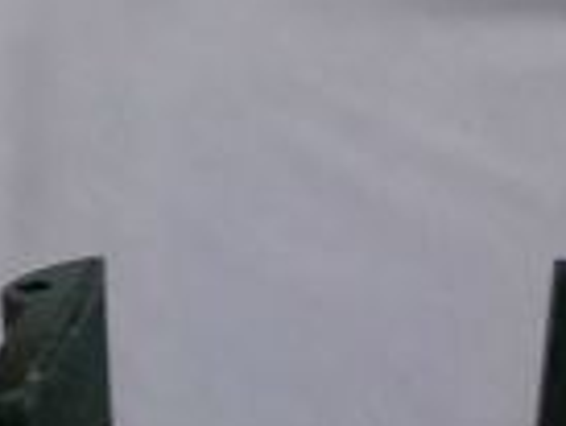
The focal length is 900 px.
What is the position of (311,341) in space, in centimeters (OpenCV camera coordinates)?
(0.6, 2.6, 18.1)

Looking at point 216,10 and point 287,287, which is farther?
point 216,10

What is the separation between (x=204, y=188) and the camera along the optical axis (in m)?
0.21

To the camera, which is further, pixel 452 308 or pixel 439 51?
pixel 439 51

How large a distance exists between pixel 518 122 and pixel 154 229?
12.1cm

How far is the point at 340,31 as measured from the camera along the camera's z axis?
28.4 centimetres

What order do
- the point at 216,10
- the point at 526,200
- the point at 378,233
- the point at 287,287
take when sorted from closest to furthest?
1. the point at 287,287
2. the point at 378,233
3. the point at 526,200
4. the point at 216,10

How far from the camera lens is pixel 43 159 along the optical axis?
0.21 meters

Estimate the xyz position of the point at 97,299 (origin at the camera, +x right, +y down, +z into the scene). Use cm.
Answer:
(-2.1, 1.0, 9.9)

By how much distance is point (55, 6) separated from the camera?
25.9 cm

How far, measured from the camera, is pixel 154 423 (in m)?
0.16

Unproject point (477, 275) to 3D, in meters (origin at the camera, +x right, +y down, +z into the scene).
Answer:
(0.044, 0.015, 0.208)

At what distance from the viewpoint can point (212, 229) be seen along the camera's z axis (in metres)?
0.20

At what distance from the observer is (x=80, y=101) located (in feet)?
0.74

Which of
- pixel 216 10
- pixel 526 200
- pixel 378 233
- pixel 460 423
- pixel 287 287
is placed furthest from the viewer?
pixel 216 10

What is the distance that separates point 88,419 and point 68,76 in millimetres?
157

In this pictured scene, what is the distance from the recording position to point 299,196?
0.22 m

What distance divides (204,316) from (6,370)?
0.10 meters

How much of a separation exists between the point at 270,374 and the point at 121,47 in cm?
11.7

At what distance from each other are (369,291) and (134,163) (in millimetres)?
63

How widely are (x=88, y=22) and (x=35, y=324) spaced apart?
18.4cm

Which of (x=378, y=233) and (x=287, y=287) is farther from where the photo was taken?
(x=378, y=233)

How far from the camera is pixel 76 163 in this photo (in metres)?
0.21
